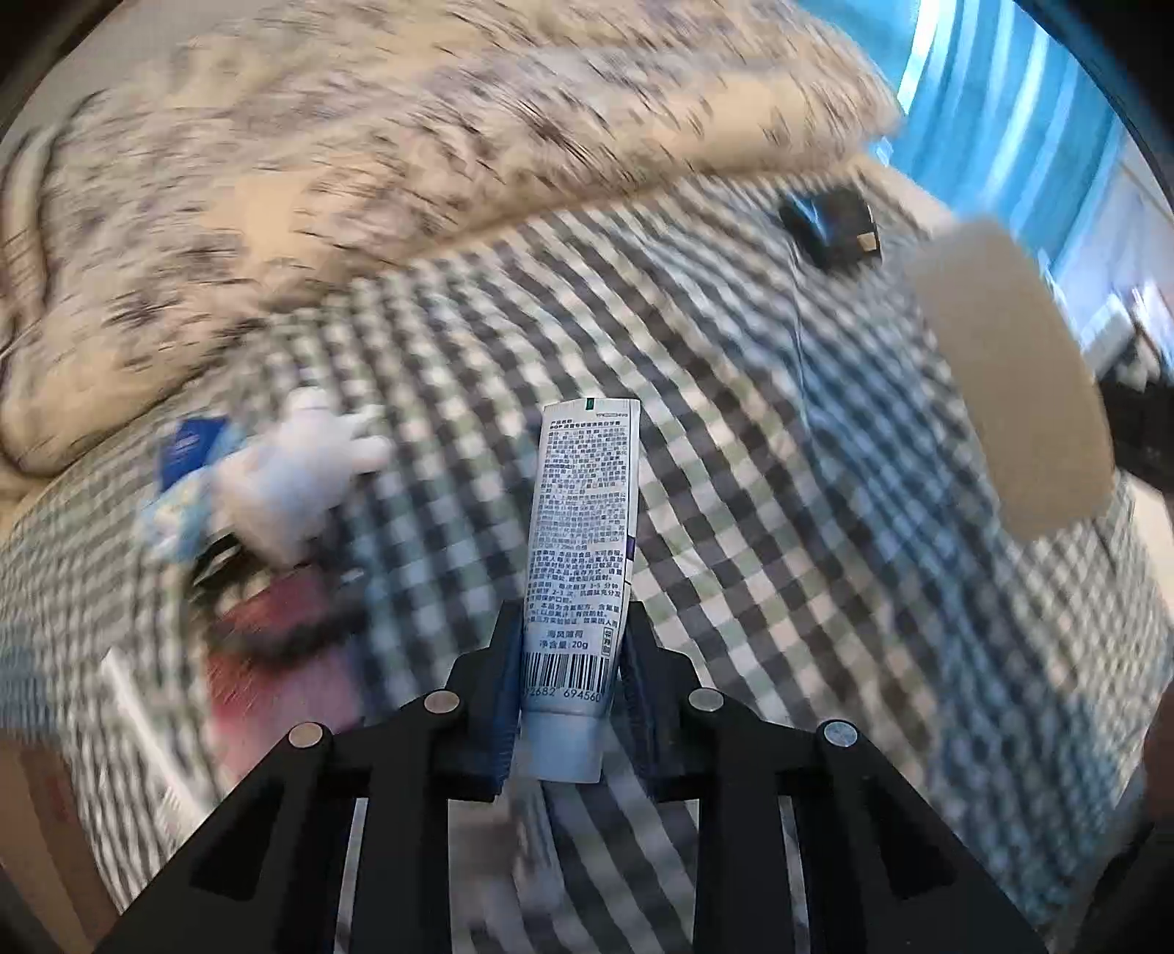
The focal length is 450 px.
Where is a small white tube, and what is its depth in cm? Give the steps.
Pixel: (584, 529)
Opposite edges: (526, 585), (630, 594)
Apparent span = sqrt((630 - 526)^2 + (594 - 585)^2) = 104 px
Real span ≈ 2.7 cm
Distance = focal length * real span / apparent span = 450 * 2.7 / 104 = 11.7 cm
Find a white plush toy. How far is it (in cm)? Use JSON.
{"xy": [294, 470], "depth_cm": 14.4}
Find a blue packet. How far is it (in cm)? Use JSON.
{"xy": [191, 448], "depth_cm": 16.2}
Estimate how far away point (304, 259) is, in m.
0.20
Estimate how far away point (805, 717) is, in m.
0.13
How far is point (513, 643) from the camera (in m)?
0.10
